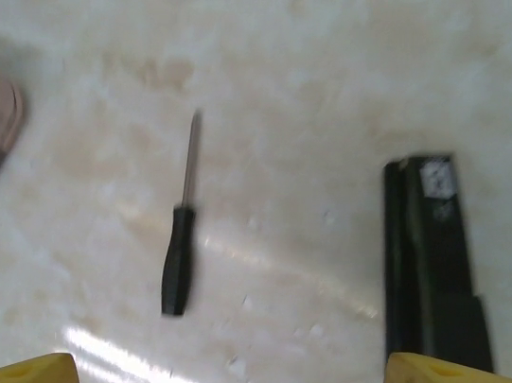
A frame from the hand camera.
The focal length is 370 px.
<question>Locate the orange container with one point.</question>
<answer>orange container not found</answer>
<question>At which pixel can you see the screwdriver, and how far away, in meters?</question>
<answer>x=180, y=255, 0.250 metres</answer>
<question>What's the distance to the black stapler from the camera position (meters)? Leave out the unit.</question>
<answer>0.194</answer>
